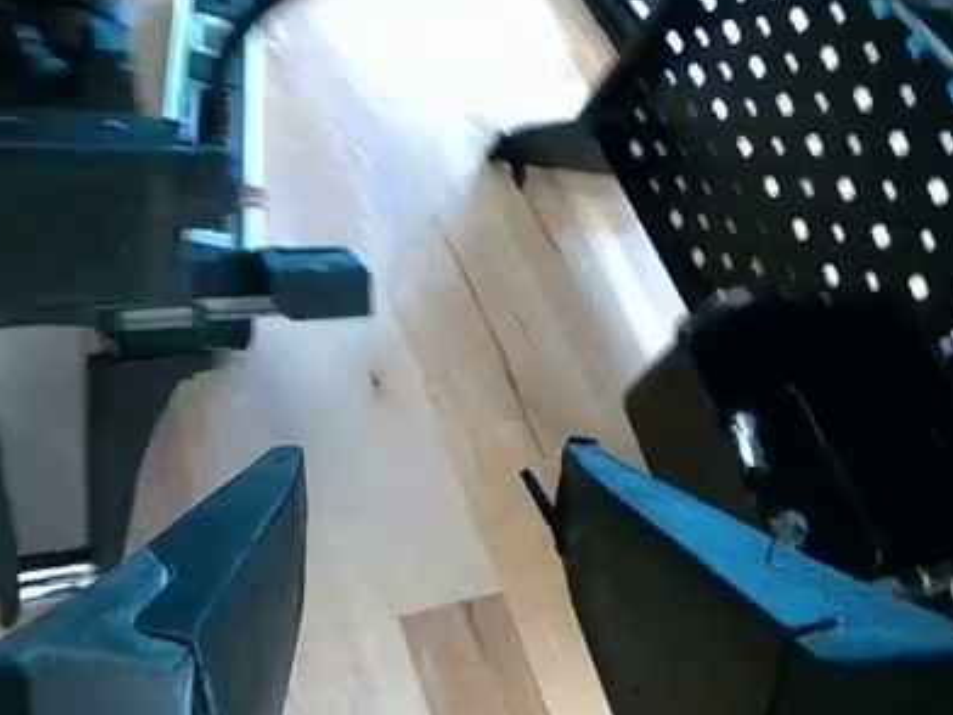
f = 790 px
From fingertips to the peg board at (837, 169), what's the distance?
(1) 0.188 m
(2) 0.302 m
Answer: (2)
